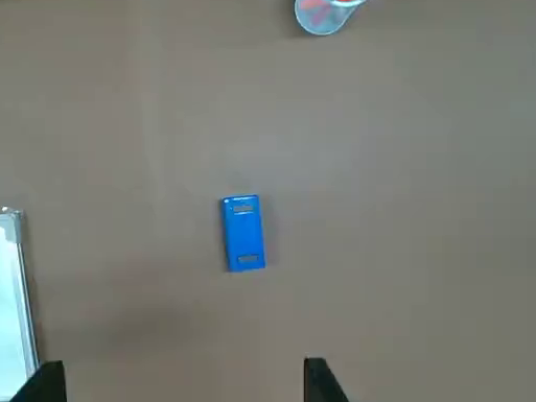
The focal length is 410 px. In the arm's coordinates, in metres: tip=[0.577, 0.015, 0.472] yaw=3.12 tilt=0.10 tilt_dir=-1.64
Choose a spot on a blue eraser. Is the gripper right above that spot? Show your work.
Blue eraser: at (242, 223)
Spot straight below the gripper: (204, 250)
Gap right in the picture ≈ 0.056 m
Gap up in the picture ≈ 0.040 m
Picture right, in the arm's axes = (cos(yaw), sin(yaw)) = (cos(3.12), sin(3.12)) = (-1.000, 0.022)
Picture up, in the arm's axes = (-sin(yaw), cos(yaw)) = (-0.022, -1.000)
Move = gap right * picture right + gap up * picture up = 0.056 * (-1.000, 0.022) + 0.040 * (-0.022, -1.000) = (-0.057, -0.039) m
New position = tip + move = (0.577, 0.015) + (-0.057, -0.039) = (0.520, -0.024) m
Distance to move = sqrt((-0.057)^2 + (-0.039)^2) = 0.069 m
Lined up (within 0.02 m)? 0.069 >= 0.02, so no
